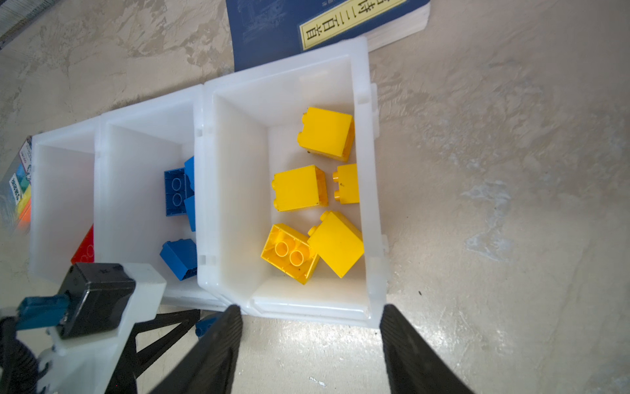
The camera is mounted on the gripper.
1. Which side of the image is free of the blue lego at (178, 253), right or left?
Right
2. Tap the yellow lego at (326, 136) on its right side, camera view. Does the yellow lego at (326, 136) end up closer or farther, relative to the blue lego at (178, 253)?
Closer
